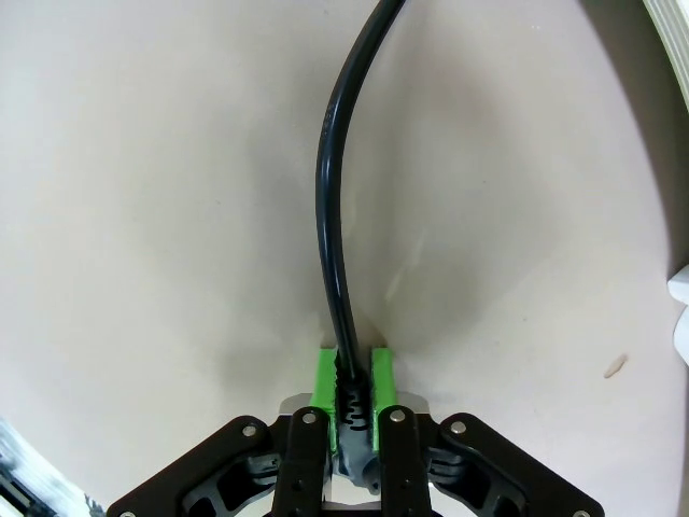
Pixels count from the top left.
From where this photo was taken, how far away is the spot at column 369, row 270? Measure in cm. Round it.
Approximately 14 centimeters.
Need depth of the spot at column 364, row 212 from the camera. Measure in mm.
I'd estimate 133 millimeters.
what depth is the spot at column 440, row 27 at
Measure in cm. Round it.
11 centimeters or so.
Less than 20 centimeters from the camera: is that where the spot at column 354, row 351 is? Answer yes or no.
Yes
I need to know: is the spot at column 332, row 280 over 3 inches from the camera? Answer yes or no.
Yes
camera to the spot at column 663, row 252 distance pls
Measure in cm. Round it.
Around 14 centimeters.
